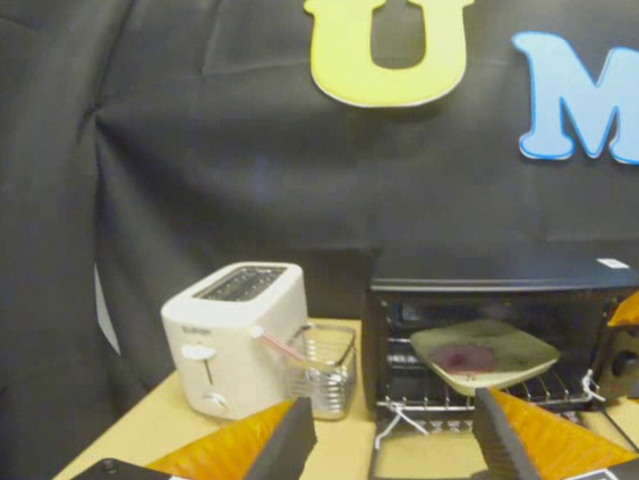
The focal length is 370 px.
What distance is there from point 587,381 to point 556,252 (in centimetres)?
22.6

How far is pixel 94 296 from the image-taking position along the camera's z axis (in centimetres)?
70.4

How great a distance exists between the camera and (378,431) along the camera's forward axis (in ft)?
1.219

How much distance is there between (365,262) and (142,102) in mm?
657

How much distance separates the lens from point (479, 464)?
0.306m

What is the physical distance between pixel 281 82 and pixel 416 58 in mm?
278

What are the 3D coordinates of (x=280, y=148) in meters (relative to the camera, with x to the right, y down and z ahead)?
(-0.081, -0.203, 0.693)

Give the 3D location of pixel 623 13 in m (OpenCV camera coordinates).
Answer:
(0.718, -0.663, 0.481)

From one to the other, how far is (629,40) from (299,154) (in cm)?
86.2

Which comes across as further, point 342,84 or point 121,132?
point 121,132

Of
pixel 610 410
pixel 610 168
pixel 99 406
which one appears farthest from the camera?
pixel 99 406

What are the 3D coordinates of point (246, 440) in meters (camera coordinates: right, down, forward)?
(-0.029, 0.078, 0.107)

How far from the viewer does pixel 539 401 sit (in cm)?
34.6

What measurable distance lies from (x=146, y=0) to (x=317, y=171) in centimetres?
76.5

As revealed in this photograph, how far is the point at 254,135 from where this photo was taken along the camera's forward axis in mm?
697

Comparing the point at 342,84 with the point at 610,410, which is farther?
the point at 342,84

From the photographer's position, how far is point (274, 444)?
0.105 meters

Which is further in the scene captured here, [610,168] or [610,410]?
[610,168]

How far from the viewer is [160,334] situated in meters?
0.835

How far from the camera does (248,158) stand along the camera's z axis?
0.708 meters

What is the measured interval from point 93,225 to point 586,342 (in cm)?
94.2

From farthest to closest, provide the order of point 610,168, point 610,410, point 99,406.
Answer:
point 99,406, point 610,168, point 610,410

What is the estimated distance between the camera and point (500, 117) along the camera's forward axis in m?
0.606
